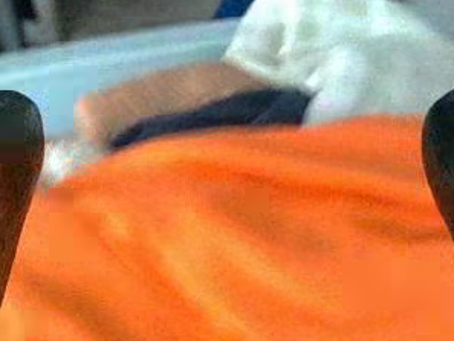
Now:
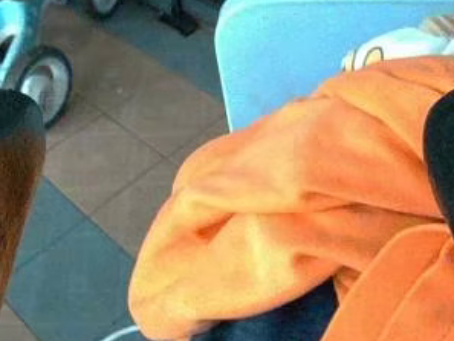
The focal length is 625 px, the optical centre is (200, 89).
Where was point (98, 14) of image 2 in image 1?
out of view
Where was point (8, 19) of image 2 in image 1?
out of view
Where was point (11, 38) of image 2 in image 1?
out of view
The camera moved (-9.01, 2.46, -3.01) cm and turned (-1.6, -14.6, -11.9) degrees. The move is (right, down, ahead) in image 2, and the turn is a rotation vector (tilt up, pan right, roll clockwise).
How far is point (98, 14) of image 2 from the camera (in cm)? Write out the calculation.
In image 1: out of view, so can't triangulate
Estimated depth: about 134.7 cm
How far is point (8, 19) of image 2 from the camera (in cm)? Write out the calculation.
In image 1: out of view, so can't triangulate
Estimated depth: about 116.8 cm
